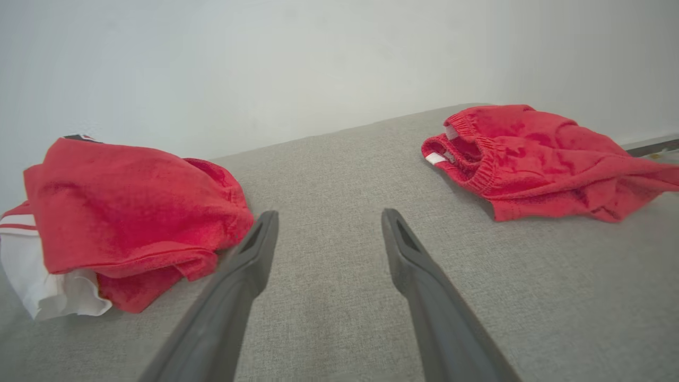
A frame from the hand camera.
(1) Work out how far the spot at pixel (617, 15) is from the camera's viewpoint. I need it in mm. Format: JSON
Solution: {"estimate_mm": 511}
(2) From the camera, how far is the spot at pixel (278, 60), in mm? Format: JSON
Solution: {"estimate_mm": 517}
(3) Estimate the distance between the camera and the spot at pixel (615, 129). I need it in mm. Format: JSON
Solution: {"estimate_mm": 666}
(4) depth check: the spot at pixel (538, 85) beyond the spot at pixel (333, 321)? Format: JSON
Solution: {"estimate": true}
(5) the spot at pixel (219, 306) or the spot at pixel (609, 275) nearer to camera
Format: JSON
Solution: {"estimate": "spot at pixel (219, 306)"}
